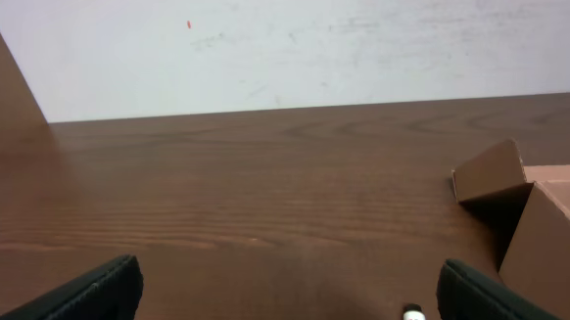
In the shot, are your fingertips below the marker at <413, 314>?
No.
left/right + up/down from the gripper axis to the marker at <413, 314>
3.8 inches right; 5.4 inches down.
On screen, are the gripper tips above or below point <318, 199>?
Below.
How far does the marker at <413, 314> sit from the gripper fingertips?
7.5 inches.
